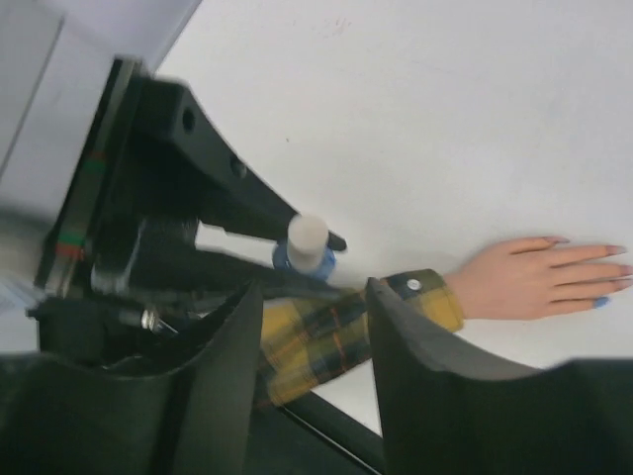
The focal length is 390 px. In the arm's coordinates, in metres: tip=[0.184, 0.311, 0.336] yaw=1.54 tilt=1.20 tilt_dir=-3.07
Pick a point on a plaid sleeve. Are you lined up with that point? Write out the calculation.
Plaid sleeve: at (326, 332)
Where the gripper would land if lowered vertically: (388, 338)
Gap right in the picture: about -0.063 m
Gap up in the picture: about 0.005 m
Picture right, in the arm's axes = (cos(yaw), sin(yaw)) = (cos(1.54), sin(1.54)) = (0.031, 1.000)
Picture up, in the arm's axes = (-sin(yaw), cos(yaw)) = (-1.000, 0.031)
Move = gap right * picture right + gap up * picture up = -0.063 * (0.031, 1.000) + 0.005 * (-1.000, 0.031) = (-0.007, -0.063) m
New position = tip + move = (0.184, 0.311) + (-0.007, -0.063) = (0.177, 0.248) m
Length of the move = sqrt((-0.007)^2 + (-0.063)^2) = 0.063 m
Lined up (within 0.02 m)? 0.063 >= 0.02, so no
